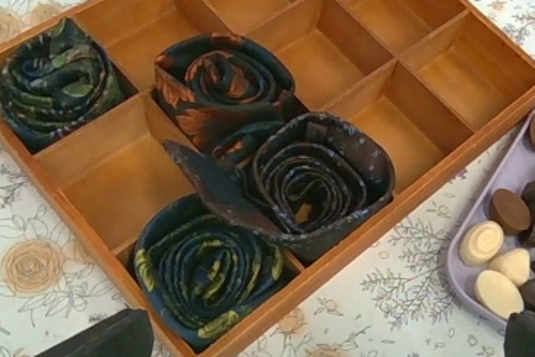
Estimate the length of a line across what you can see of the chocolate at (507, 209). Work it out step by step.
Real span: about 3.5 cm
Opposite edges: (493, 193), (525, 229)
Apparent span = sqrt((525 - 493)^2 + (229 - 193)^2) = 48 px
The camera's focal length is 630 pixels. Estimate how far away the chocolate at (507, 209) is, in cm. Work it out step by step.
Depth = focal length * real span / apparent span = 630 * 3.5 / 48 = 45.9 cm
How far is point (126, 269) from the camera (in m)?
0.370
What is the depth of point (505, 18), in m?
0.567
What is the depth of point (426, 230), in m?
0.468
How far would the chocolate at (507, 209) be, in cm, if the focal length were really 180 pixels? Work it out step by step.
Depth = focal length * real span / apparent span = 180 * 3.5 / 48 = 13.1 cm
